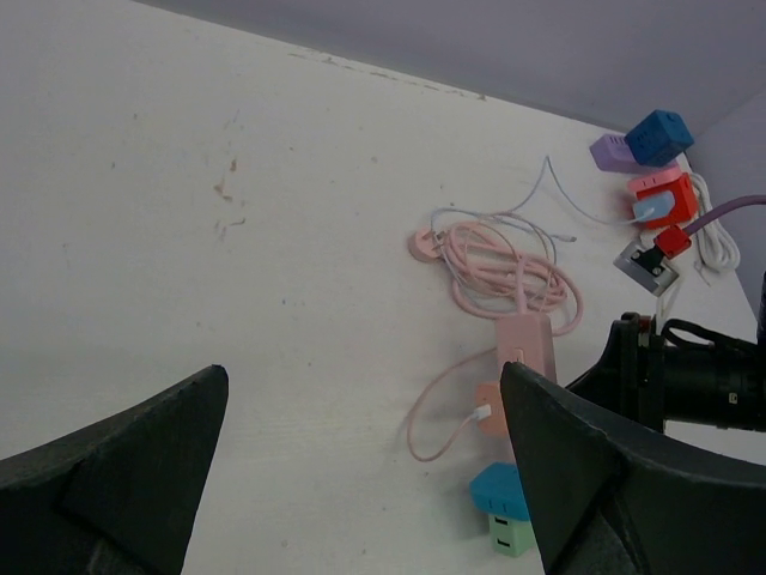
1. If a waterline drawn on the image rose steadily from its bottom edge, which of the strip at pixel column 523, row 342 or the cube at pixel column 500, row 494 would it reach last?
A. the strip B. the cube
A. the strip
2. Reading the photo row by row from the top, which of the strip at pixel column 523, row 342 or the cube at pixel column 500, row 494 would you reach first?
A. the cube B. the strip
B. the strip
